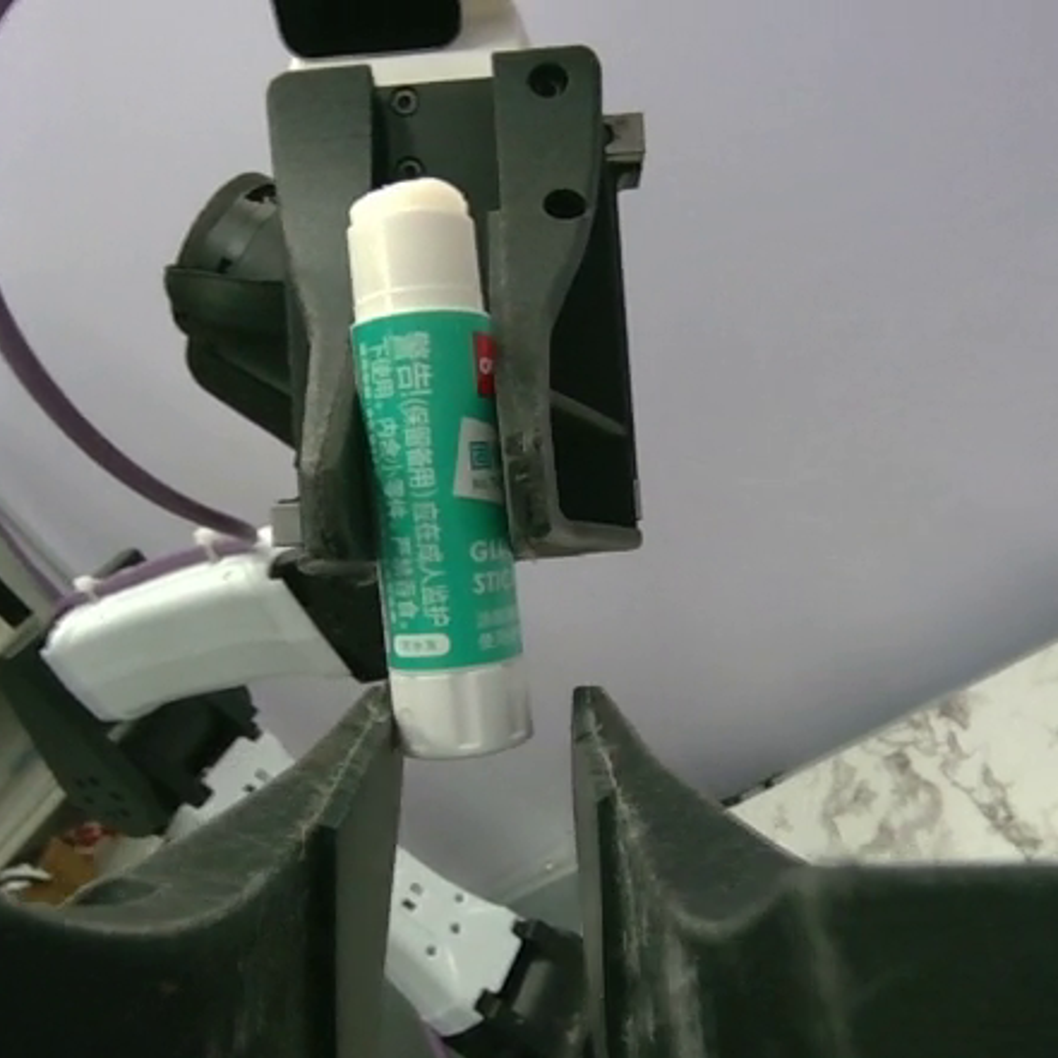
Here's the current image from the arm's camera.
What would you say the width of the glue stick is? Tell me briefly.
It measures about 1.7 centimetres.
Work out how far the glue stick is from the camera's viewpoint. Tell me briefly.
The depth is 12.1 centimetres.
How long is it, the glue stick? Tell me briefly.
7.5 centimetres.
